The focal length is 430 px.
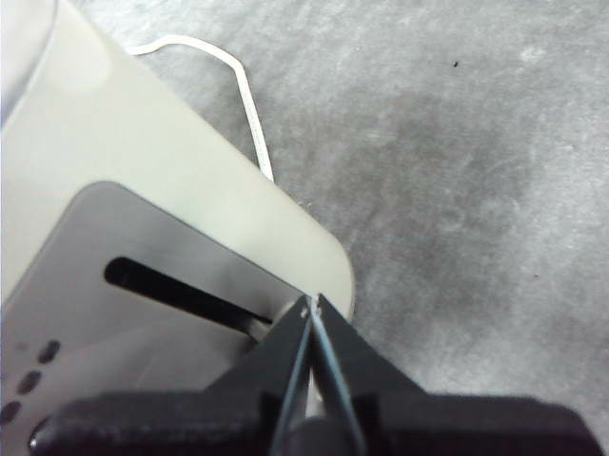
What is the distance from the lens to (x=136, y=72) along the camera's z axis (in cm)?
9.8

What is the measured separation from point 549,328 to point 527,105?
0.344 ft

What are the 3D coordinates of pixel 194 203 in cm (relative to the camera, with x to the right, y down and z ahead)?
(-3.0, -0.6, 10.8)

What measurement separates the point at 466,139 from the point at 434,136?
1.7cm

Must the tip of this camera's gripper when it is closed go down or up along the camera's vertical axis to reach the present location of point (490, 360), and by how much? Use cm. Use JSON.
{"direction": "down", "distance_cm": 2.3}

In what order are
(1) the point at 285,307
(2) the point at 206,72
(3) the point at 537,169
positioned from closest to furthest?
(1) the point at 285,307 < (3) the point at 537,169 < (2) the point at 206,72

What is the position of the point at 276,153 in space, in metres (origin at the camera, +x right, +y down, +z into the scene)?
(-0.023, -0.047, 0.275)

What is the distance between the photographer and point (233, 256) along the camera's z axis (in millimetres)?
121

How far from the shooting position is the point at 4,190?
77 mm

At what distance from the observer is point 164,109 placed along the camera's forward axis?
0.10 meters

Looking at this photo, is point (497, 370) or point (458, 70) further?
point (458, 70)

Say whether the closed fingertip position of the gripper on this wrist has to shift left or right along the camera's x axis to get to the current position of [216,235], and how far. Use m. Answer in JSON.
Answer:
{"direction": "left", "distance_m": 0.027}

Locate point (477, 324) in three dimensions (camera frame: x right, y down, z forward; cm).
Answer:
(6.8, 4.0, 17.8)

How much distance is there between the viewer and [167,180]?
0.332 feet

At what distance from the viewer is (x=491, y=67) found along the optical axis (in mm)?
223

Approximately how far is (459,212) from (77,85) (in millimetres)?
164

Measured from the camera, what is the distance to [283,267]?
0.14m

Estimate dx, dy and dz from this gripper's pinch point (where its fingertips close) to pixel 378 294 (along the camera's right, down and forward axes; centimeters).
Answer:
(3.0, 0.2, 8.0)

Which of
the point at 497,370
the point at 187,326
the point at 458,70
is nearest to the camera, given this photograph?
the point at 187,326

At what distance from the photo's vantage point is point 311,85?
28.5 centimetres

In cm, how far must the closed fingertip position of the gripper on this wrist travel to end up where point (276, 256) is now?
2.7

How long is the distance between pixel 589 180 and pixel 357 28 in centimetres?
17.7

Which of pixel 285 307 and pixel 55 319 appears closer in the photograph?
pixel 55 319

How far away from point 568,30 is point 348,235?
0.481ft

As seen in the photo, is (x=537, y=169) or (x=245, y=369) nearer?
(x=245, y=369)

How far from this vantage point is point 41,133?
7.9 centimetres

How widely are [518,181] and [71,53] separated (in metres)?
0.18
